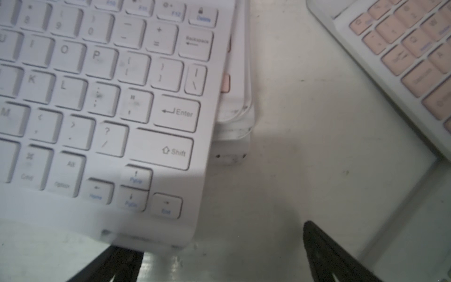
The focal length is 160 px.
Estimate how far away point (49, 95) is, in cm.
8.8
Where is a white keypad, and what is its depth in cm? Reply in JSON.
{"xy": [101, 103], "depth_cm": 8.7}
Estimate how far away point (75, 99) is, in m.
0.088
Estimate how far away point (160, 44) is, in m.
0.089
